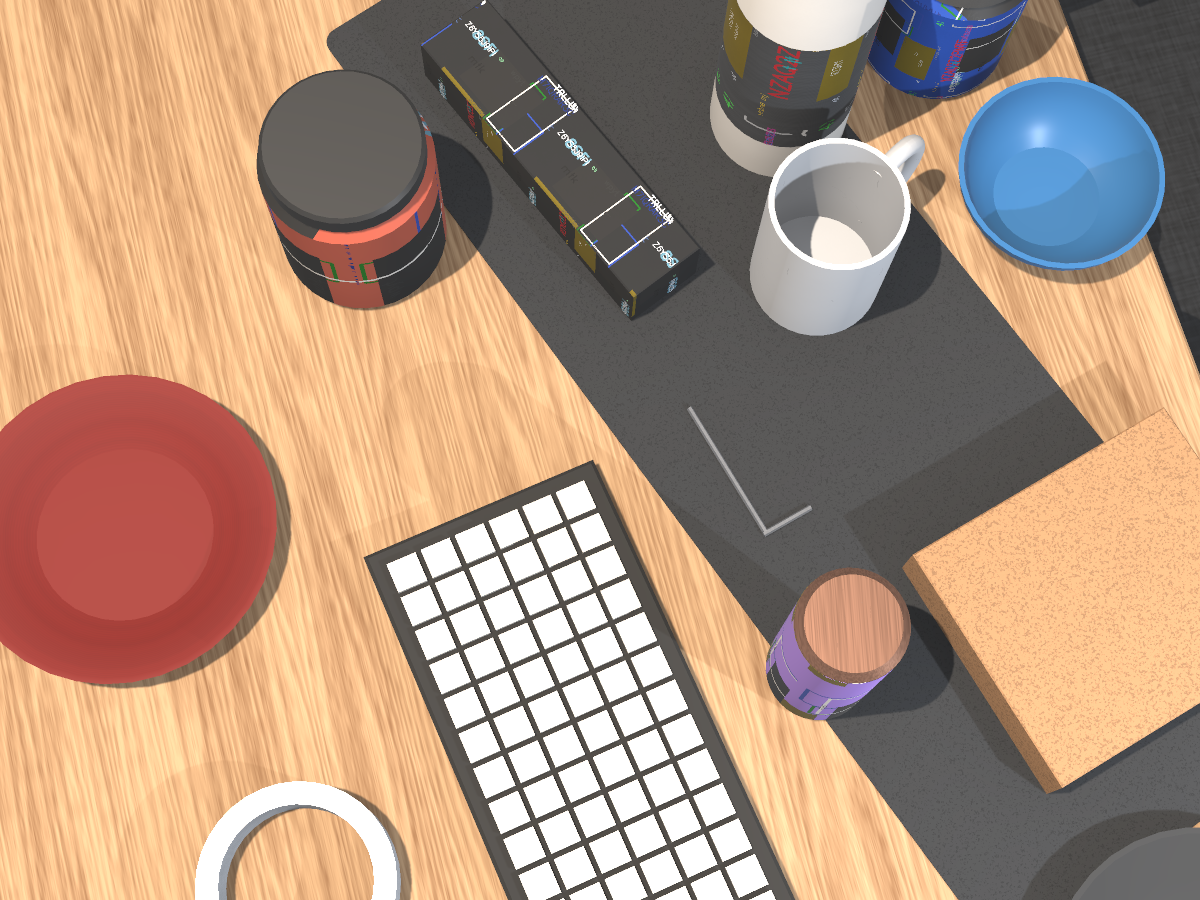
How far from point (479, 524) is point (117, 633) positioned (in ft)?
0.634

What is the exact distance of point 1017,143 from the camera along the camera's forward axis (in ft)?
3.502

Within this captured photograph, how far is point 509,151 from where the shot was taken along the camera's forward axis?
1028mm

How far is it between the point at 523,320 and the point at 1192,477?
0.361 meters

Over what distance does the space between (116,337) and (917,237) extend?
1.443 feet

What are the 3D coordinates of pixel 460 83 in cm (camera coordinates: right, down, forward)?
(-7.5, -19.8, 103.5)

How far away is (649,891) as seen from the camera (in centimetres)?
94.9

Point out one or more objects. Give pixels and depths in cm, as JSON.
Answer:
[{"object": "box", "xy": [559, 159], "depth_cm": 102.5}, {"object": "can", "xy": [837, 643], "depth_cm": 86.1}]

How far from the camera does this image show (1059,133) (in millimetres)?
1067

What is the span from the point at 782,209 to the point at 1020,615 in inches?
9.78

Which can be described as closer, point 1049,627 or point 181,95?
point 1049,627

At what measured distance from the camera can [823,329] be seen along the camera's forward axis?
1032 mm

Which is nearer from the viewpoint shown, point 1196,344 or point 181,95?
point 181,95

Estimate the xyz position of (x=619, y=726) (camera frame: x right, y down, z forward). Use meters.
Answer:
(0.010, 0.140, 0.970)

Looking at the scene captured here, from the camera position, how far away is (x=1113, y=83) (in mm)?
1913

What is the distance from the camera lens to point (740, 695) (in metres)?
0.990

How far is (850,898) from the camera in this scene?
964 mm

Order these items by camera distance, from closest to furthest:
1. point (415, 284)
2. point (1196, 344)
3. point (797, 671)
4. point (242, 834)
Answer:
point (797, 671) → point (242, 834) → point (415, 284) → point (1196, 344)
